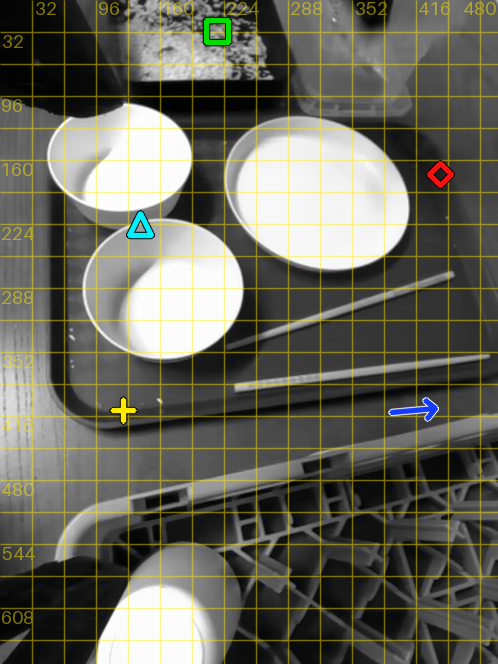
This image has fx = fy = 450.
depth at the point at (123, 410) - 13.6 in
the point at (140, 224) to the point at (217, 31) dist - 12.8 in
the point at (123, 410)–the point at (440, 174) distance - 15.9 in
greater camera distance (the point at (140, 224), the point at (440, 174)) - the point at (440, 174)
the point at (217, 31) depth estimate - 20.7 in
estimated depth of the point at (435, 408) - 15.1 in
